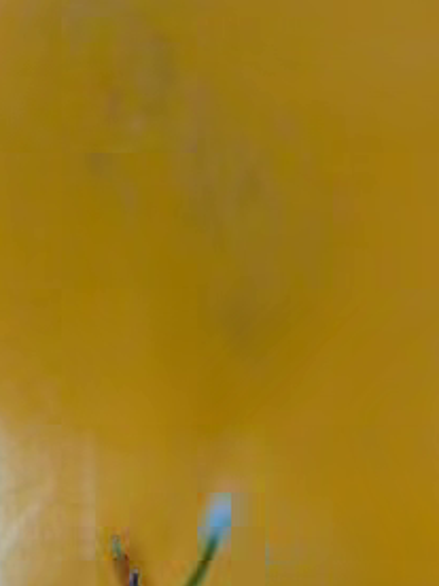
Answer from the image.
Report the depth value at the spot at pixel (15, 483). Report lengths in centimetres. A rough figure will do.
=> 14 centimetres
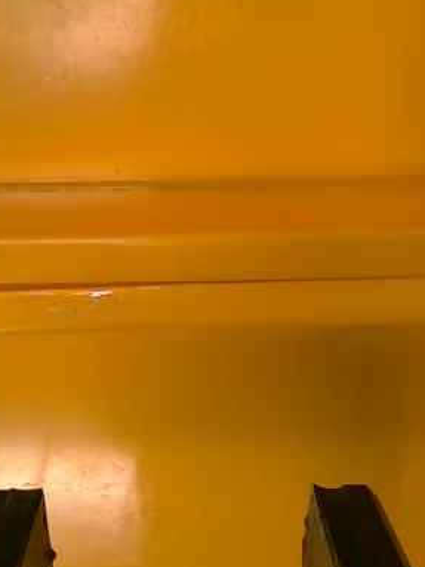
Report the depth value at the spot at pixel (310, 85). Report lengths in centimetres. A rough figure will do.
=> 22 centimetres
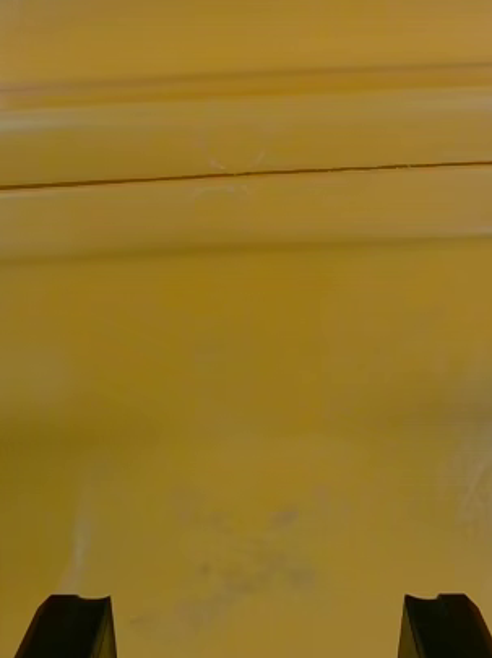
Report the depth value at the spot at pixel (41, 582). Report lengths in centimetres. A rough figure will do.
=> 25 centimetres
